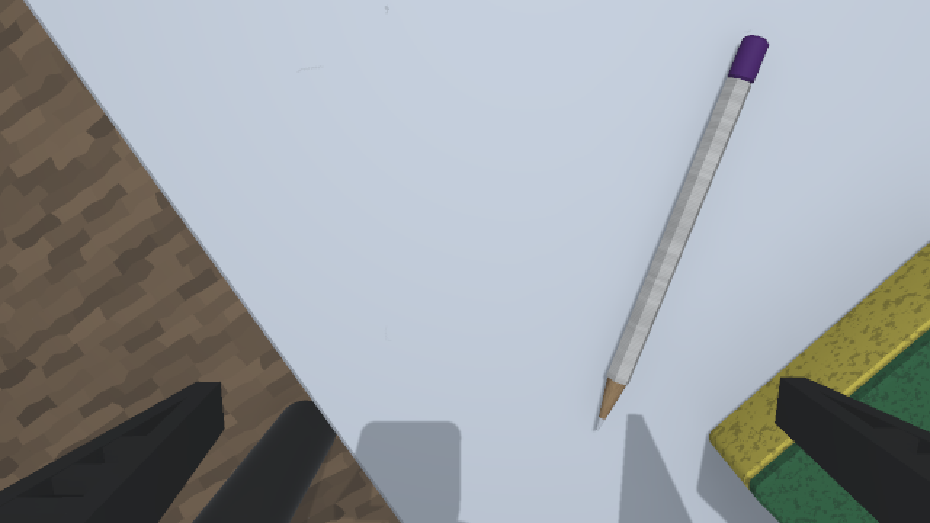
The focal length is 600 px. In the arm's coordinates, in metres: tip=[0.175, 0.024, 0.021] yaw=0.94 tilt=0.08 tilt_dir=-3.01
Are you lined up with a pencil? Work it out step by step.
Pencil: at (683, 217)
Going straight down, the gripper lands at: (495, 299)
Gap right in the picture ≈ 0.059 m
Gap up in the picture ≈ 0.028 m
Picture right, in the arm's axes = (cos(yaw), sin(yaw)) = (cos(0.94), sin(0.94)) = (0.590, 0.808)
Picture up, in the arm's axes = (-sin(yaw), cos(yaw)) = (-0.808, 0.590)
Move = gap right * picture right + gap up * picture up = 0.059 * (0.590, 0.808) + 0.028 * (-0.808, 0.590) = (0.012, 0.064) m
New position = tip + move = (0.175, 0.024) + (0.012, 0.064) = (0.187, 0.088) m
Distance to move = sqrt(0.012^2 + 0.064^2) = 0.065 m
Lined up (within 0.02 m)? 0.065 >= 0.02, so no
